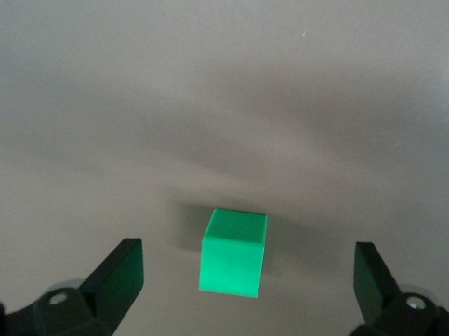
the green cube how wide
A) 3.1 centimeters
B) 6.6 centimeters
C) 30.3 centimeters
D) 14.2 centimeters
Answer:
A
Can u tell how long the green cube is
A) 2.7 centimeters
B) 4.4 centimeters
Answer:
B
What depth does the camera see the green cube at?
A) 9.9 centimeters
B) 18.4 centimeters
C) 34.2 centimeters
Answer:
B
